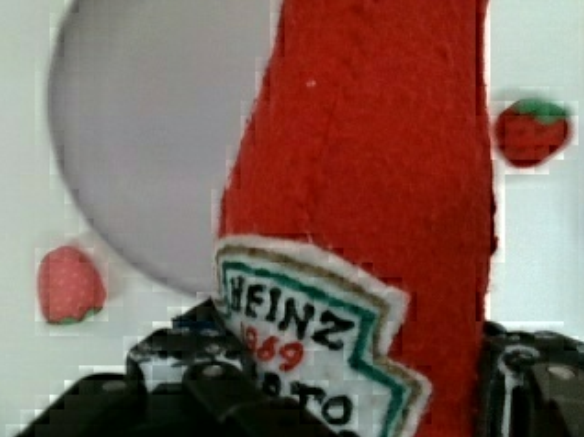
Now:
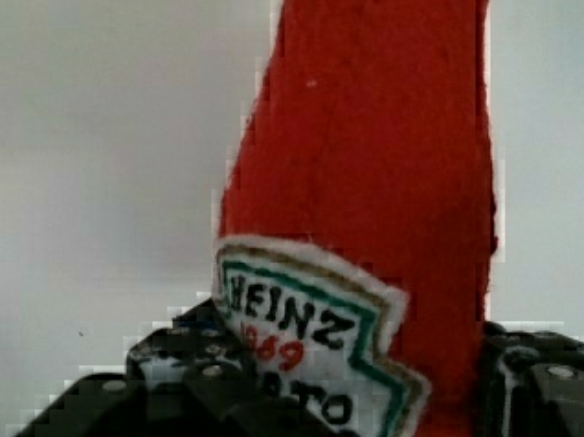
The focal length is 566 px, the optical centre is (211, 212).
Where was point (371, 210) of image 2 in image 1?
moved
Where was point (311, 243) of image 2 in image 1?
moved
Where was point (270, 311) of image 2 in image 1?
moved
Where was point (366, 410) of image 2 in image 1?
moved
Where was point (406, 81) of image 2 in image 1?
moved
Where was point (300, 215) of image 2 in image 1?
moved
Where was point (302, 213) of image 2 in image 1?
moved
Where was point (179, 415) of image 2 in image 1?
on the gripper
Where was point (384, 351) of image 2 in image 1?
moved
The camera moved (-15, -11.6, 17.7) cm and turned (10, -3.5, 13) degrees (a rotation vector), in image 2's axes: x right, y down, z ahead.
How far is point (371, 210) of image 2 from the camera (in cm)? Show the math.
In image 1: it moved, so can't triangulate
Depth ≈ 10.5 cm
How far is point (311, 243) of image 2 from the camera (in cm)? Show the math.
In image 1: it moved, so can't triangulate
Depth ≈ 10.8 cm
